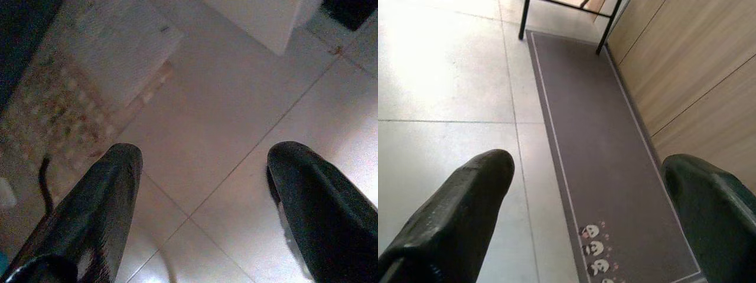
**From where this photo was taken, how far away is pixel [181, 94]? Report lengths in inches.**
25.9 inches.

**Give the 3D distance separating pixel [204, 228] and pixel [166, 191]. Report lengths in inches.**
5.8 inches.

**Distance of pixel [204, 228] from the lens? Report lengths in inches.**
25.9 inches.

**dist pixel [162, 71] to the patterned mat at [71, 105]? Report lengths in inches.**
13.1 inches.

